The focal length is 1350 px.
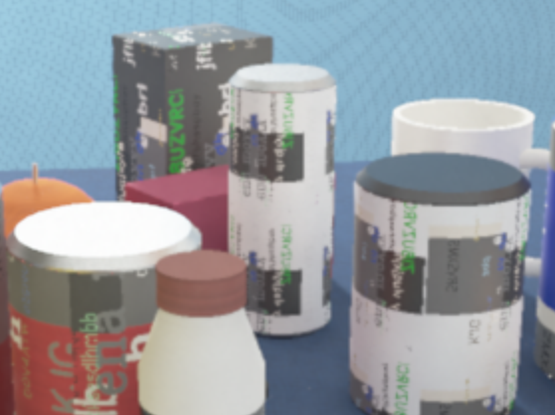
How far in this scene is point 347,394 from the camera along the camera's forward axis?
629 mm

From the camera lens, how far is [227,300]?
0.435 metres

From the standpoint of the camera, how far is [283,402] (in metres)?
0.619

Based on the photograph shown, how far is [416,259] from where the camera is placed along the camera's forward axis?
0.564 metres

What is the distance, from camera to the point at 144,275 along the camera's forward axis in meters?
0.478

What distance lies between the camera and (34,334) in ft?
1.601

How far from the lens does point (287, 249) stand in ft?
2.209
